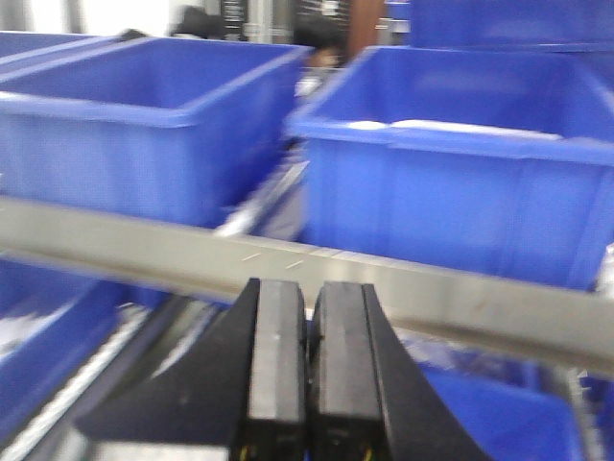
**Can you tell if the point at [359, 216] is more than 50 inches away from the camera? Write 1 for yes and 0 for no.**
0

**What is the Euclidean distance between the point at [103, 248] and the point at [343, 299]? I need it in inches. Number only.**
24.0

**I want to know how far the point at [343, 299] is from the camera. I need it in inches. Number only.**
4.4

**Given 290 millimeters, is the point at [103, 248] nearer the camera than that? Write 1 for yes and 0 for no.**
0

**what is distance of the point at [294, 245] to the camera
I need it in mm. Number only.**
570

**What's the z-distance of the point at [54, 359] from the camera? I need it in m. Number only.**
0.924

